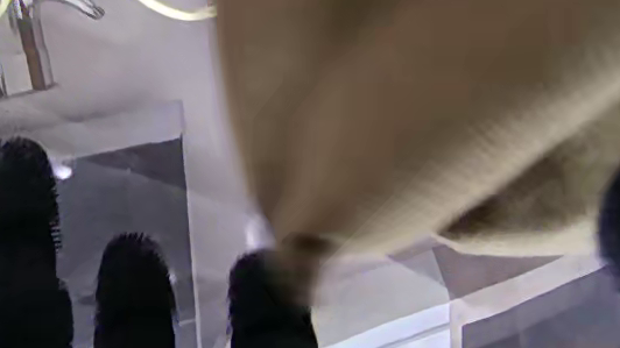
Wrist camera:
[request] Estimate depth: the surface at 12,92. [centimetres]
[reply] 47.7 centimetres
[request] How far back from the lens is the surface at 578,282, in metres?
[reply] 0.933 metres
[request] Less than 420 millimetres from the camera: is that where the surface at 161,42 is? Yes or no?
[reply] no
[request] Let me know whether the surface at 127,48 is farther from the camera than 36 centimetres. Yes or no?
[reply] yes
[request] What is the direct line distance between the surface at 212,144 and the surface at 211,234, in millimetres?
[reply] 84 millimetres
